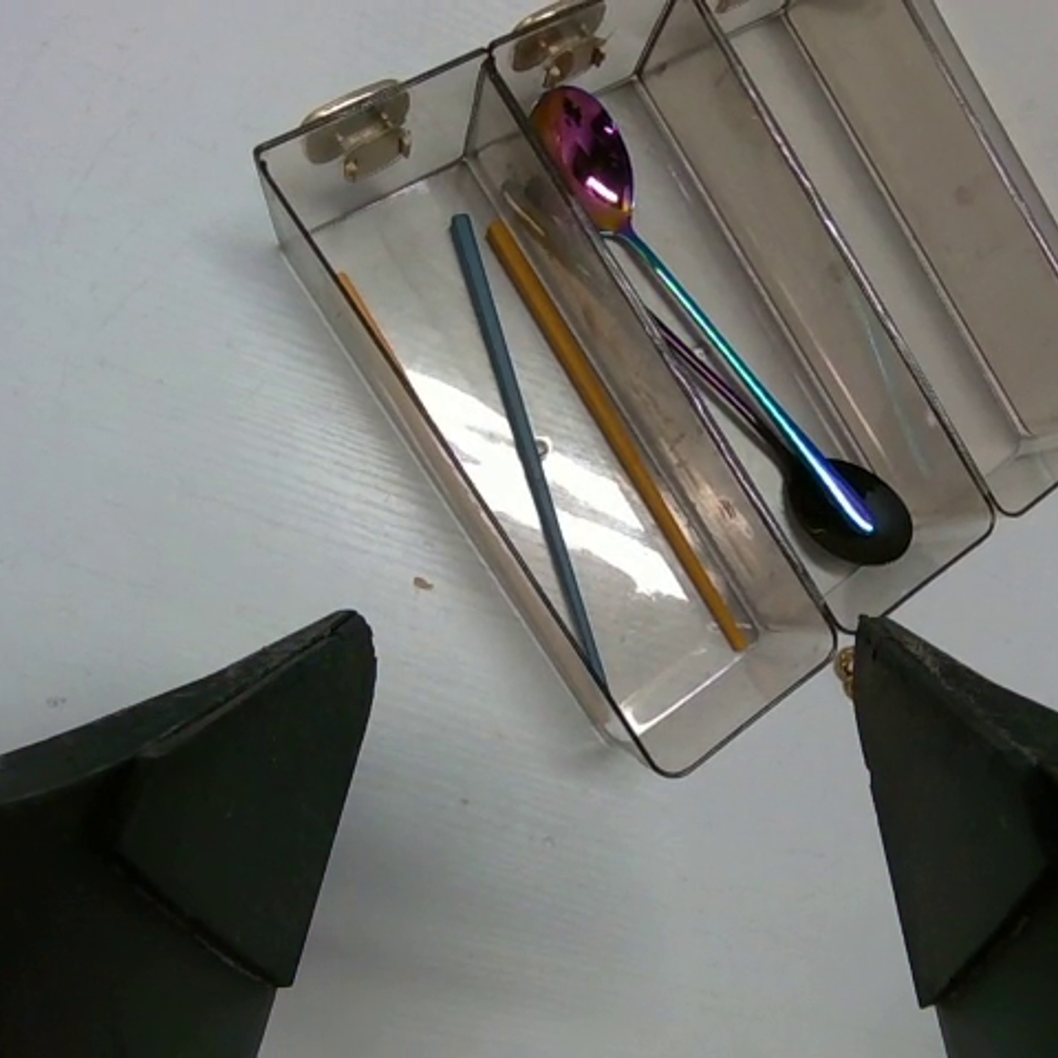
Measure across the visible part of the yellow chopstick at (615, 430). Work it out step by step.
True size ≈ 19.1 cm
Edges: (492, 223), (745, 647)
Apparent size = √((745 - 492)² + (647 - 223)²) = 494 px
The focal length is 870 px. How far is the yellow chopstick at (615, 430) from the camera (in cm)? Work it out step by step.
Depth = focal length × true size / apparent size = 870 × 19.1 / 494 = 33.6 cm
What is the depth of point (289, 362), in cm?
30.5
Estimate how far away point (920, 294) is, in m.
0.38
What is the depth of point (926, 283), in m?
0.39
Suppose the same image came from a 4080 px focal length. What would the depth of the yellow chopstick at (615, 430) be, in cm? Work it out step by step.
Depth = focal length × true size / apparent size = 4080 × 19.1 / 494 = 157.7 cm
